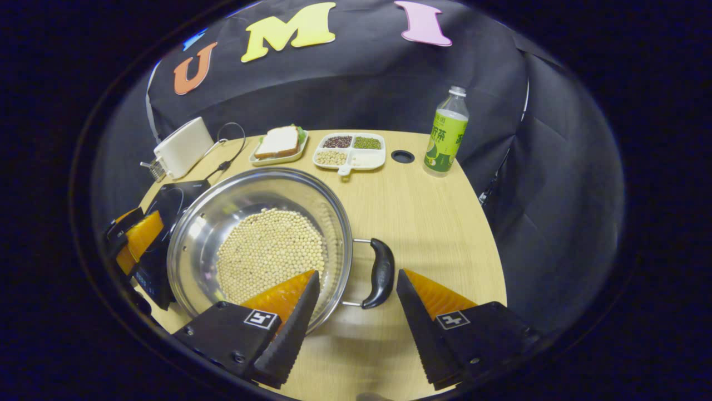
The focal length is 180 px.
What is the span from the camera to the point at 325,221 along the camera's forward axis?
0.761 feet

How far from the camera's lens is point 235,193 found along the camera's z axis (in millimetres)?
256

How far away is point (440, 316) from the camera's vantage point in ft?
0.217

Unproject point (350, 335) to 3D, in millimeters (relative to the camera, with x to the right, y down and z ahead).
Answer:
(-8, 178, 162)

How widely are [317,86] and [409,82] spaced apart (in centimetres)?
31.3

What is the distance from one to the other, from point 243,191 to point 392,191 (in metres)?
0.268

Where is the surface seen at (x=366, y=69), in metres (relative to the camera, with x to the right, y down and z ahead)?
(0.030, -0.502, 0.424)

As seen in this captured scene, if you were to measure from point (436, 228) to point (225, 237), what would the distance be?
1.185 feet

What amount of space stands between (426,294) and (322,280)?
0.148 m

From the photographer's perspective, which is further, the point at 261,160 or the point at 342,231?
the point at 261,160

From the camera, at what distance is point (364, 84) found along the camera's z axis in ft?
1.550

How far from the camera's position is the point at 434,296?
94 millimetres

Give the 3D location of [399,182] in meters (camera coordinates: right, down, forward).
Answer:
(0.082, -0.049, 0.339)

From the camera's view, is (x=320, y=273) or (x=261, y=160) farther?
(x=261, y=160)

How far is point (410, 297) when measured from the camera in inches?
4.04

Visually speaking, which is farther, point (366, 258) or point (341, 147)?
point (341, 147)

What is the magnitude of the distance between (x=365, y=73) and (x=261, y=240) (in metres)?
0.612

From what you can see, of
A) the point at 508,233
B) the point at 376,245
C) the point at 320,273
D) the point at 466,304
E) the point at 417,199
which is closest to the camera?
the point at 466,304

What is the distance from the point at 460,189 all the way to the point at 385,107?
0.432 metres

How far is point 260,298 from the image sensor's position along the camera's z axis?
0.088 m

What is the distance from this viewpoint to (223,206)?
0.823ft

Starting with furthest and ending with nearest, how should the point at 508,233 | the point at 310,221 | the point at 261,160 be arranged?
the point at 508,233
the point at 261,160
the point at 310,221

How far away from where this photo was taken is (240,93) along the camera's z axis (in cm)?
44.3
